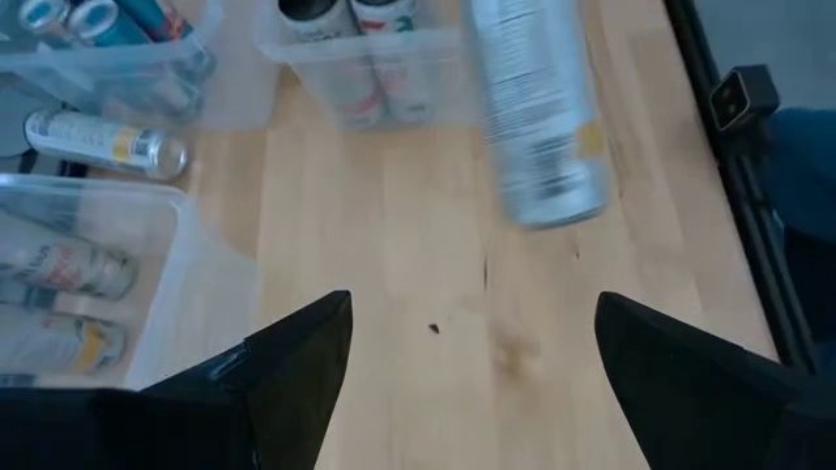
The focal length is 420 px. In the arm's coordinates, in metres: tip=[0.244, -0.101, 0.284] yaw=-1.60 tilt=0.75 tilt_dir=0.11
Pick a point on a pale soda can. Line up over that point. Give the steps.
Pale soda can: pixel (54, 344)
Going straight down, the gripper lands at: (478, 385)
Offset right in the image: about -0.360 m
Offset up in the image: about 0.030 m
Image right, in the arm's axes = (cos(yaw), sin(yaw)) = (cos(-1.60), sin(-1.60)) = (-0.029, -1.000)
Image up, in the arm's axes = (-sin(yaw), cos(yaw)) = (1.000, -0.029)
Move = offset right * image right + offset up * image up = -0.360 * (-0.029, -1.000) + 0.030 * (1.000, -0.029) = (0.040, 0.359) m
Target = tip + move = (0.244, -0.101) + (0.040, 0.359) = (0.284, 0.258) m
Length of the move = sqrt(0.040^2 + 0.359^2) = 0.361 m
Lined up before moving (within 0.02 m)? 0.361 >= 0.02, so no
